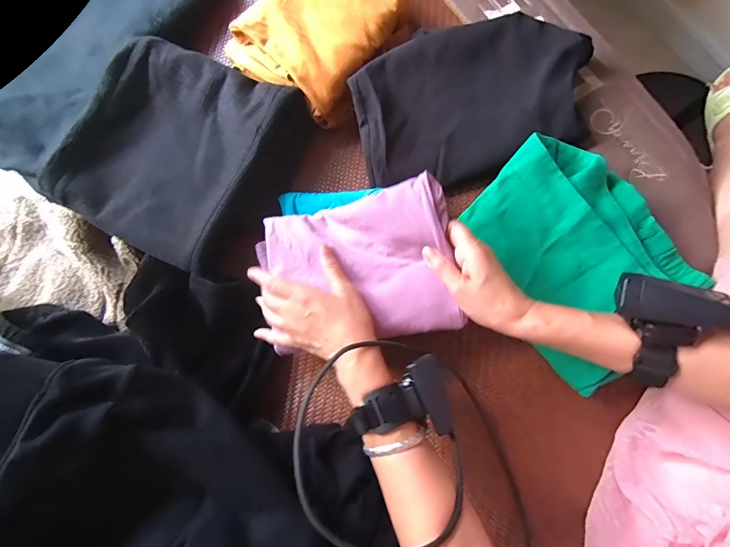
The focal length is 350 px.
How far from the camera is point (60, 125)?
18.43 inches

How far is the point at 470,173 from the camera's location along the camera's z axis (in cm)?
43.9

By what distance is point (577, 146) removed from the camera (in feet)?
1.34

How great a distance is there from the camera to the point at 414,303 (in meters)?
0.36

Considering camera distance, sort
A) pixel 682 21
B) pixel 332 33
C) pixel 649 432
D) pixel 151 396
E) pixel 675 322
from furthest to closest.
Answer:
pixel 682 21, pixel 332 33, pixel 649 432, pixel 151 396, pixel 675 322

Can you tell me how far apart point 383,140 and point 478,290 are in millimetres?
219

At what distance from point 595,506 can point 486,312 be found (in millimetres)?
258

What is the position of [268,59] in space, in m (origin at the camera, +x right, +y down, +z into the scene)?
(-0.120, -0.266, 0.438)

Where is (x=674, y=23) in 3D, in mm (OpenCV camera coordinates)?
(816, -660, 930)

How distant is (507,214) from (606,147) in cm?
16.4

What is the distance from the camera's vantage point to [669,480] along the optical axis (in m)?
0.34

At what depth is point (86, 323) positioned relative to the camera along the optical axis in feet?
1.46

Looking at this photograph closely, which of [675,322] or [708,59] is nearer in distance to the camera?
[675,322]

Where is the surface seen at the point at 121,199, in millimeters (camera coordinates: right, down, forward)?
(-292, -89, 423)

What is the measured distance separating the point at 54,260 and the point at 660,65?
148.3cm

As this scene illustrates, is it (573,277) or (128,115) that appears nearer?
(573,277)

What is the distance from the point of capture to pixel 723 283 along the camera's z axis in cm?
36.2

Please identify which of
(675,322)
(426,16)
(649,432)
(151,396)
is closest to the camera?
(675,322)

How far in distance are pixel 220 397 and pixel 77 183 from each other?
316 millimetres

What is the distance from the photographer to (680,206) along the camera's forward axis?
41.5 centimetres

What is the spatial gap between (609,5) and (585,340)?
1404mm

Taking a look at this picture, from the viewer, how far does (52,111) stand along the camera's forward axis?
1.609ft

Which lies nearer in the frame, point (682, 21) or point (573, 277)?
point (573, 277)
